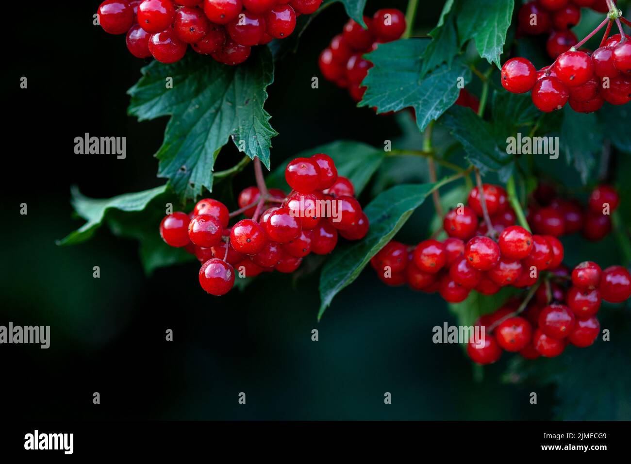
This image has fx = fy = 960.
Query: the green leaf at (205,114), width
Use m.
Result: Somewhere near 0.041 m.
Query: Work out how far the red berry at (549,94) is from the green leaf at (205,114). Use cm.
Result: That's roughly 9.0 cm.
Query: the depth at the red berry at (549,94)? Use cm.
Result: Around 23.3 cm.
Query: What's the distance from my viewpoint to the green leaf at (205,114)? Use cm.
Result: Close to 25.8 cm.
